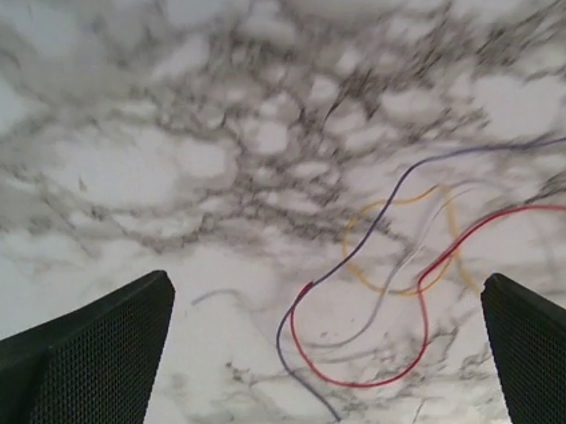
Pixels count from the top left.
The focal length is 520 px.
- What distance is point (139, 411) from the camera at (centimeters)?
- 13 cm
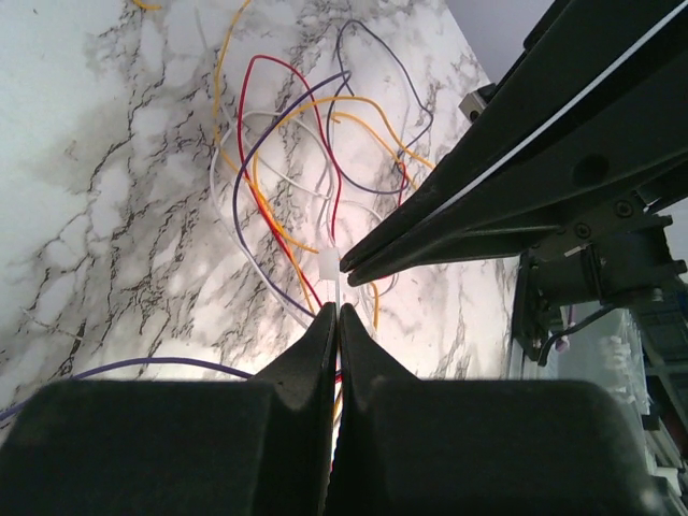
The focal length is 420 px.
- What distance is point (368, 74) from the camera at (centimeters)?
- 36 cm
